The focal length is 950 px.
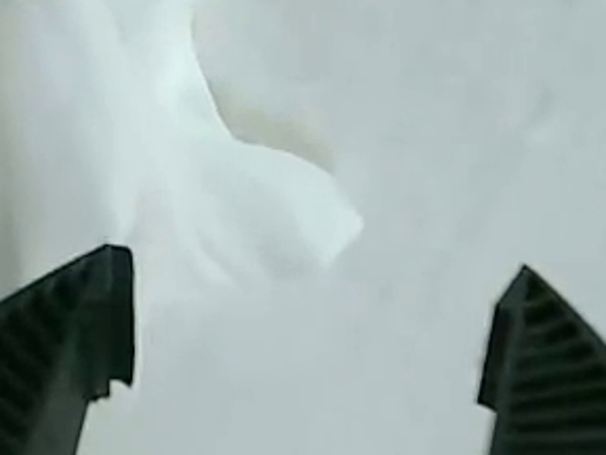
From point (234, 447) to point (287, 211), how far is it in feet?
0.202

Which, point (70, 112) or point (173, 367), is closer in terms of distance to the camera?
point (70, 112)

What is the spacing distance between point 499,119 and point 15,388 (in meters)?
0.161

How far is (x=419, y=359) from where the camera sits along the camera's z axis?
247 mm

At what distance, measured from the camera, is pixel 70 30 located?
6.93 inches

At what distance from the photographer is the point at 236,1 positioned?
217 mm

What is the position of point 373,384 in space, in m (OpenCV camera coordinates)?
(0.017, 0.039, 0.246)

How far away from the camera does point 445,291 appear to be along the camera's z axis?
0.799 ft

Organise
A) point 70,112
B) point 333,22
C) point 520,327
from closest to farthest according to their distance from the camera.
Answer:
point 520,327, point 70,112, point 333,22

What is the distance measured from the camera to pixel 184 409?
23.9 cm

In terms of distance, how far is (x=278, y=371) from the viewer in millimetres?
241

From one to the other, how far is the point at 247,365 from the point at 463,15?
0.100 metres

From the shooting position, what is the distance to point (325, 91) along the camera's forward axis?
22.6cm

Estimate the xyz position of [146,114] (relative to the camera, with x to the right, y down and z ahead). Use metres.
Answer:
(-0.036, -0.026, 0.217)

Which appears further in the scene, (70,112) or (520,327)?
(70,112)

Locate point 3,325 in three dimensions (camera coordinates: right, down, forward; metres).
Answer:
(-0.036, 0.012, 0.112)

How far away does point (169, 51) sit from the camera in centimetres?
21.3

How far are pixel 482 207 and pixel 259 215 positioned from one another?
0.055 m

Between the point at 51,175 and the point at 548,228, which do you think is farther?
the point at 548,228

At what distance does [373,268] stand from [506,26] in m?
0.066

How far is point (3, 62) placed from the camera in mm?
177

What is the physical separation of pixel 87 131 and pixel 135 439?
8.4cm

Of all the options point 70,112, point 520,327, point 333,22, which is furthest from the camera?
point 333,22
